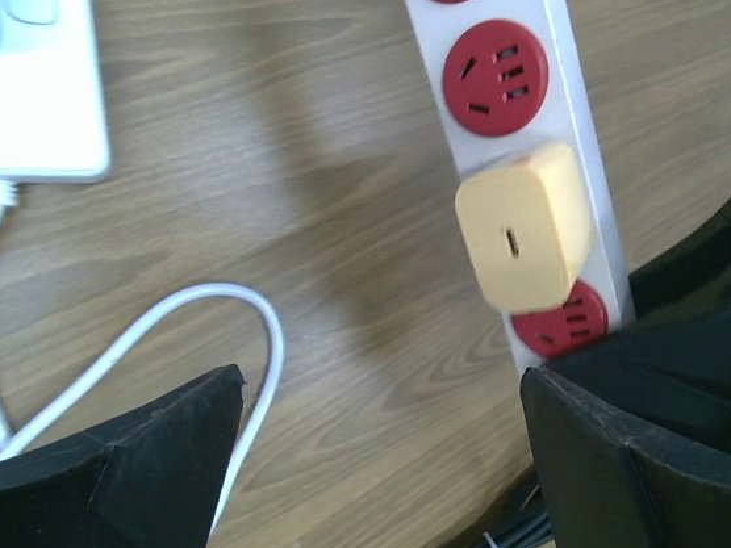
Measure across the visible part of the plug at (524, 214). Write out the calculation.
Physical size ≈ 4.4 cm
Endpoints: (508, 161), (555, 308)
Size in pixels = √((555 − 508)² + (308 − 161)²) = 154 px
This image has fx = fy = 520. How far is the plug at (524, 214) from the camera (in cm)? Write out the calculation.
Depth = focal length × physical size / size in pixels = 520 × 4.4 / 154 = 14.9 cm
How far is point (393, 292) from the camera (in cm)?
30.5
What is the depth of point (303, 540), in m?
0.297
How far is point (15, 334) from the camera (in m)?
0.217
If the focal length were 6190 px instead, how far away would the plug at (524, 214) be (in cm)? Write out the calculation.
Depth = focal length × physical size / size in pixels = 6190 × 4.4 / 154 = 176.9 cm
